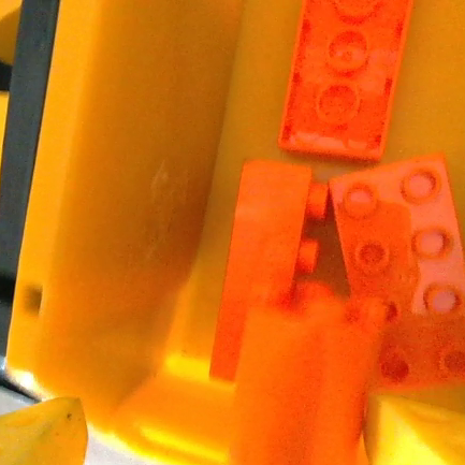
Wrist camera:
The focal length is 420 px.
**Which way should the blurred orange lego at 304,396 be pushed to move it toward the middle of the photo, right or left? Return JSON.**
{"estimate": "left"}

**For a narrow frame that holds only half the photo, right or left, which half should go in so the blurred orange lego at 304,396 is excluded? Return JSON.**
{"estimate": "left"}

**In a left-to-right scan of the image, is the yellow-orange bin at 126,215 met after or before the midpoint? Return JSON.**
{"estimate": "before"}

